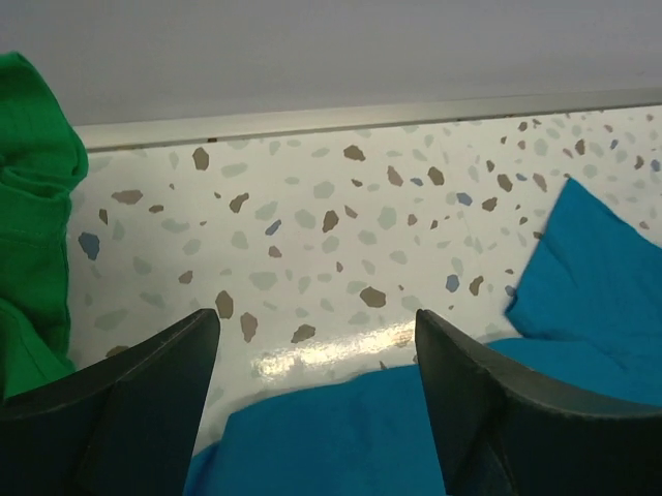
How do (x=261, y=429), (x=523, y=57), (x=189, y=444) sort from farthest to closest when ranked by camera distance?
(x=523, y=57) > (x=261, y=429) > (x=189, y=444)

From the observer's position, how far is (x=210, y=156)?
1.054ft

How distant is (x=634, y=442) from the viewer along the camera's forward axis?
0.05 metres

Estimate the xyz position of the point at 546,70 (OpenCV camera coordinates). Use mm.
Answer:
(210, -181, 400)

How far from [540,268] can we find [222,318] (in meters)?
0.27

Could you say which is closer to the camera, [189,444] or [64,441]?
[64,441]

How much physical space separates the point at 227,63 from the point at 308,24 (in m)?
0.06

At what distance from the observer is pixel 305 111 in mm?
351

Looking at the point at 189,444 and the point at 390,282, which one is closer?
the point at 189,444

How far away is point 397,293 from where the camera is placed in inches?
12.65

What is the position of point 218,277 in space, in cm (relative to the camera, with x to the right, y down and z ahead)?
(-8.7, 1.9, 29.4)

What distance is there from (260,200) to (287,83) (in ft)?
0.32

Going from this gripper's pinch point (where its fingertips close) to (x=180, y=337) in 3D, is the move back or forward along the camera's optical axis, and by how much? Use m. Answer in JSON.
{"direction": "back", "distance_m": 0.036}

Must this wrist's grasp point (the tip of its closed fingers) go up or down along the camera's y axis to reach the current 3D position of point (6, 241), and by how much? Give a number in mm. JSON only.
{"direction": "up", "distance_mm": 28}

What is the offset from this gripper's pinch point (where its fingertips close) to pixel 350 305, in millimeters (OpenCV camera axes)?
(18, 17, 161)

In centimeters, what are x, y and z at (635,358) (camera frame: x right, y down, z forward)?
(26.3, 9.4, 35.1)

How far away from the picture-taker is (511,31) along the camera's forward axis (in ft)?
1.07

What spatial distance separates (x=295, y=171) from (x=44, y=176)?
7.66 inches

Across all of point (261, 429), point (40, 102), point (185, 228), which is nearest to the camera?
point (40, 102)

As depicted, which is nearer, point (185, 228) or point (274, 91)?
point (185, 228)

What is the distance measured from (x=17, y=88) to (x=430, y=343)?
22.4cm

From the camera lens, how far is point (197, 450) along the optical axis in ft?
0.85

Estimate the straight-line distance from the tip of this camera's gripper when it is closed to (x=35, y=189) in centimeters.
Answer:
11.8

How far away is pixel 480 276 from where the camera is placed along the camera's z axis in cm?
34.3

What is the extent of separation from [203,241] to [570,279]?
316 millimetres

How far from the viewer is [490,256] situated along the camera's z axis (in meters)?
0.35

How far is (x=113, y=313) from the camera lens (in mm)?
271
